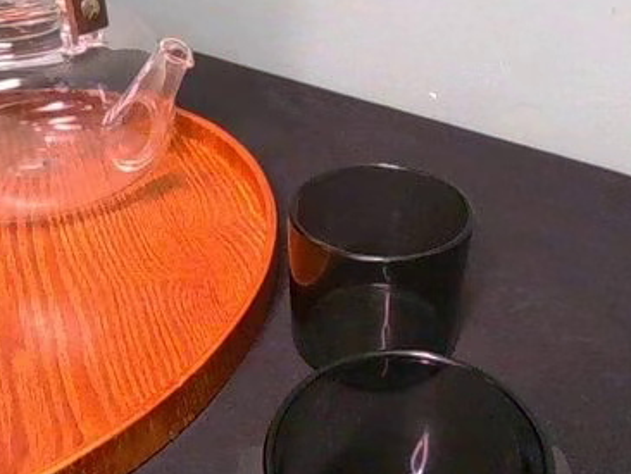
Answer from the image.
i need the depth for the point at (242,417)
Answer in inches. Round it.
9 in.
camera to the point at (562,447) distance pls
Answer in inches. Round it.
9 in.
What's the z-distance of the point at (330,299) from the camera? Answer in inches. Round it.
9 in.
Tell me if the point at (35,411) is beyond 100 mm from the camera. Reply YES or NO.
YES.
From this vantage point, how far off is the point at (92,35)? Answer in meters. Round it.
0.31 m.
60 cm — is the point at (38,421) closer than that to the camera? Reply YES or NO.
YES.
